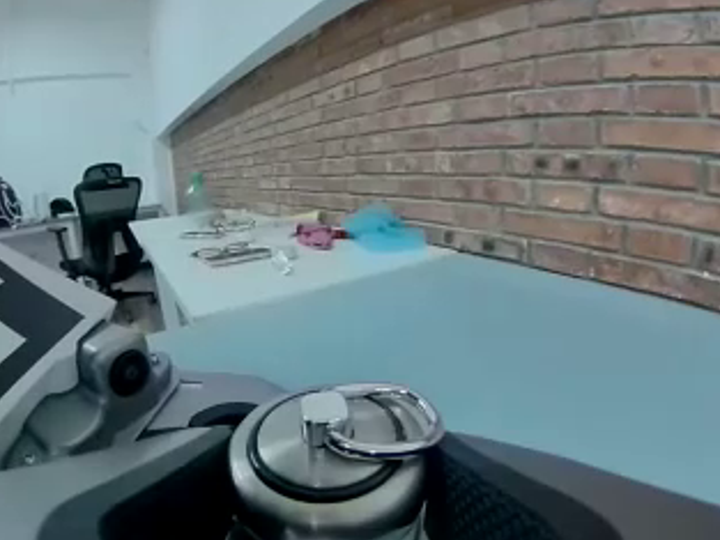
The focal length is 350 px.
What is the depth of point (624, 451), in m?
0.201
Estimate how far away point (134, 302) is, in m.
2.415
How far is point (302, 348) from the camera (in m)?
0.393
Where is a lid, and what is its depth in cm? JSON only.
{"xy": [293, 456], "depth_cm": 7.9}
